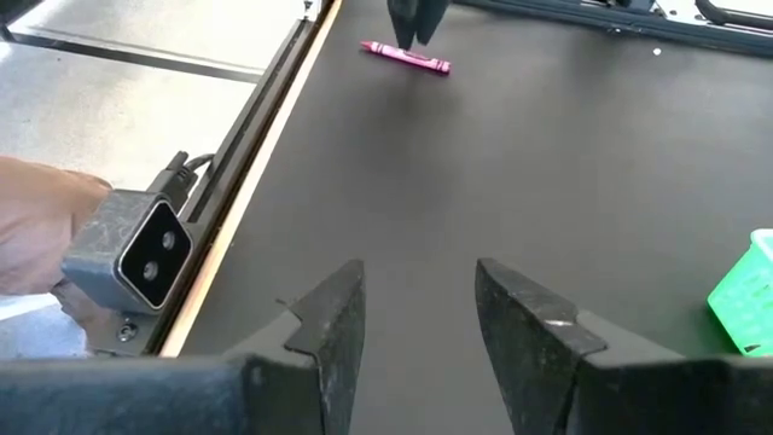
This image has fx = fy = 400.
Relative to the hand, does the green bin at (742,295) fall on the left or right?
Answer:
Right, as far as I can tell.
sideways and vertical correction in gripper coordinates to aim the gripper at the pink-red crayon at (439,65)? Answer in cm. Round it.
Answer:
Go 4 cm right and 6 cm up.
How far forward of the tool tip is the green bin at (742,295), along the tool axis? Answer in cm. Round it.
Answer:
About 9 cm, forward only.
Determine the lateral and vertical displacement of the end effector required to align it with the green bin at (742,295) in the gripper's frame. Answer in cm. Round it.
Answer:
It's 19 cm right and 6 cm down.
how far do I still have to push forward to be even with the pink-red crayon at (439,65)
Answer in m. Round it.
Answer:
0.30 m along the approach axis.
